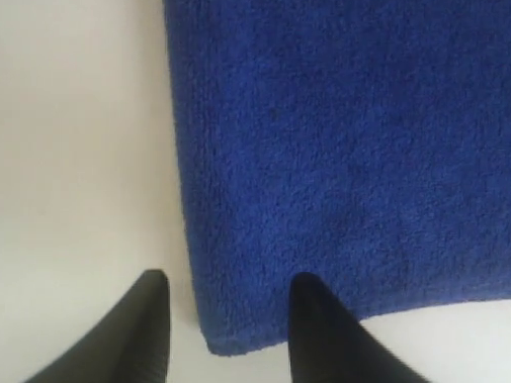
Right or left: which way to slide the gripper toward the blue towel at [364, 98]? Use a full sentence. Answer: To reach the blue towel at [364, 98], the hand has to go right.
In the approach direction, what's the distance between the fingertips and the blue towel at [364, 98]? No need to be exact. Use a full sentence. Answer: Counting only the direction the gripper points, the blue towel at [364, 98] is ahead of the jaw tips by 5 cm.
